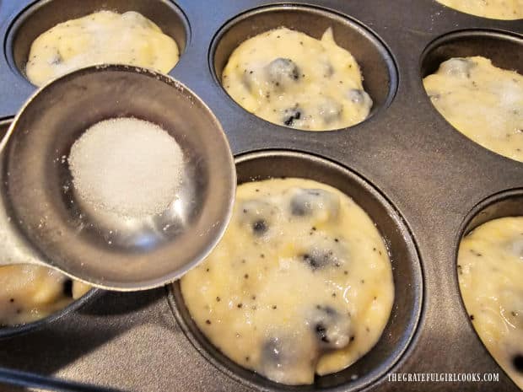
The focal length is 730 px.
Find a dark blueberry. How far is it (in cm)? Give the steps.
Pixel: (330, 327)
Edges: (315, 307), (344, 346)
Apparent span = √((344 - 315)² + (346 - 307)²) = 49 px
Real span ≈ 1.3 cm
Depth = focal length · real span / apparent span = 730 · 1.3 / 49 = 19.4 cm
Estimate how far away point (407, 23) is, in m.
0.26
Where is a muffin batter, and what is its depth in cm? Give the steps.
Pixel: (293, 281)
Edges: (234, 361), (353, 201)
Apparent span = √((353 - 234)² + (361 - 201)²) = 199 px
Real span ≈ 5.5 cm
Depth = focal length · real span / apparent span = 730 · 5.5 / 199 = 20.2 cm
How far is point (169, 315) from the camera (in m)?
0.19
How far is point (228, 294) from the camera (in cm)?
19.8
